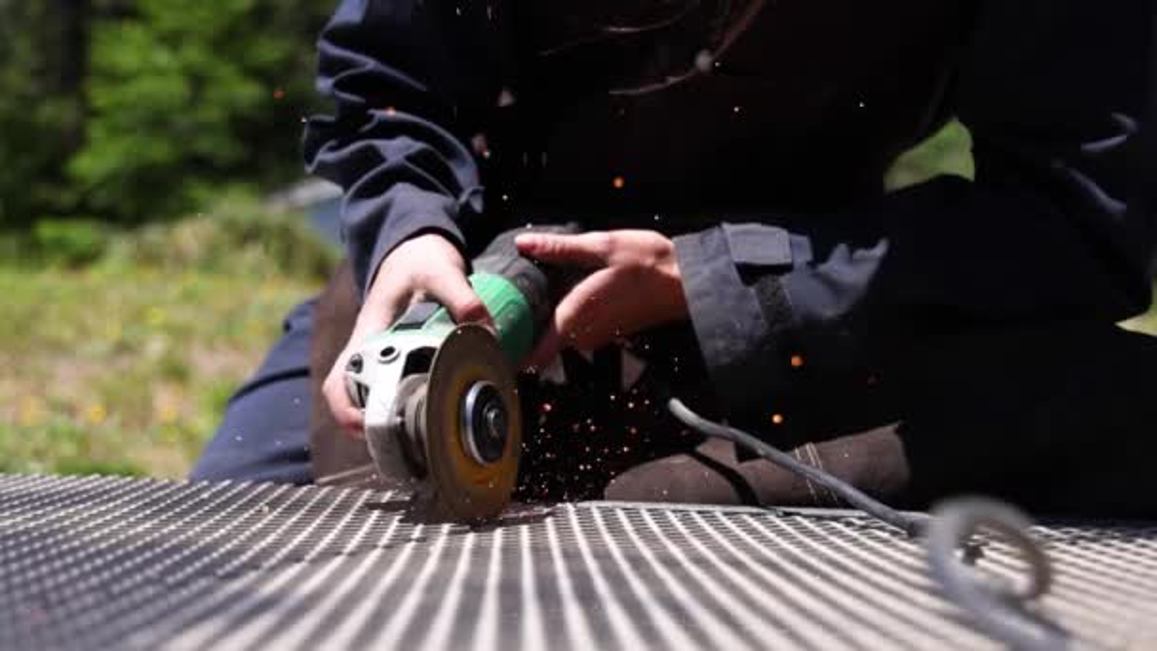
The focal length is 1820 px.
* **length (the grinder cutting disc):** 12.2 centimetres.
* **the angle grinder seen at (453, 391) aperture needed:** 11.1 centimetres.
* **lens-to-grinder cutting disc distance:** 113.9 centimetres.
* **dist the grinder cutting disc seen at (472, 425) to the angle grinder seen at (453, 391):** 2.8 centimetres.
